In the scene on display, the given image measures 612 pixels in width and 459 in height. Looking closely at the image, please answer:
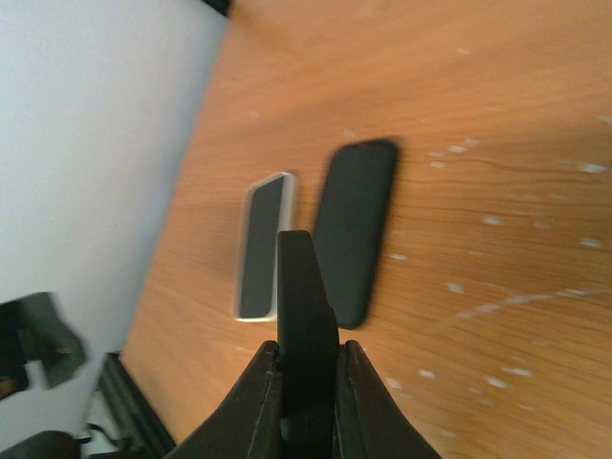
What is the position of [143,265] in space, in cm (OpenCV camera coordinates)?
(-31.4, 7.3, 72.5)

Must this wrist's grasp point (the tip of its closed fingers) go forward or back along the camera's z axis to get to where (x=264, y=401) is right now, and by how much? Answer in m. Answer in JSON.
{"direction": "back", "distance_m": 0.033}

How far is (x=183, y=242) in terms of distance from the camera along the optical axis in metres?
0.564

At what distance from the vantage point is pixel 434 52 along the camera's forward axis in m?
0.292

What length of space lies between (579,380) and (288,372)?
16.8 cm

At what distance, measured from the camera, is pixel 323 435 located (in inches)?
2.97

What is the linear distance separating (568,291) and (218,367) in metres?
0.334

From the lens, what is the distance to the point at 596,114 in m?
0.195

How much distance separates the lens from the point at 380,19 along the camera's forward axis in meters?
0.354

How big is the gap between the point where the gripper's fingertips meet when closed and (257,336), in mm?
282

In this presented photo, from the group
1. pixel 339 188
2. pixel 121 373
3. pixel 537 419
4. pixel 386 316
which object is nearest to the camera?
pixel 537 419

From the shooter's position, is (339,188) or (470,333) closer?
(470,333)

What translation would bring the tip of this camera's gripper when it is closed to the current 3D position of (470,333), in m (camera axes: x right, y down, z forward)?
(0.094, 0.028, 0.118)

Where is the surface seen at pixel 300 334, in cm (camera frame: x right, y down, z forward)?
(-0.1, 2.2, 7.9)

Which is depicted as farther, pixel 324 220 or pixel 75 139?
pixel 75 139

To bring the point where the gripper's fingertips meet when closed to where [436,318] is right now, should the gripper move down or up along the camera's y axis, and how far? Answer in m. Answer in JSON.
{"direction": "down", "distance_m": 0.024}

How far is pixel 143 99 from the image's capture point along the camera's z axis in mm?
697

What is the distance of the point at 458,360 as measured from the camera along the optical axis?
8.46 inches

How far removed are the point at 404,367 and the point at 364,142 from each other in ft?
0.577

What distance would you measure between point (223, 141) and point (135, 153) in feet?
0.798

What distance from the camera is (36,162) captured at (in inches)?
23.83

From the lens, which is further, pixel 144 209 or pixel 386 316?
pixel 144 209

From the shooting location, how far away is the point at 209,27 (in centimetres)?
76.0

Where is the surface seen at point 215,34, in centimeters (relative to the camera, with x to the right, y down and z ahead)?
(-18.6, -39.9, 76.8)

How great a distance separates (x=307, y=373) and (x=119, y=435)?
595 mm

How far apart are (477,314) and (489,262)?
1.21 inches

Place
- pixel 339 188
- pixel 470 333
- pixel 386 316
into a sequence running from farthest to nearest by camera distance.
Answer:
1. pixel 339 188
2. pixel 386 316
3. pixel 470 333
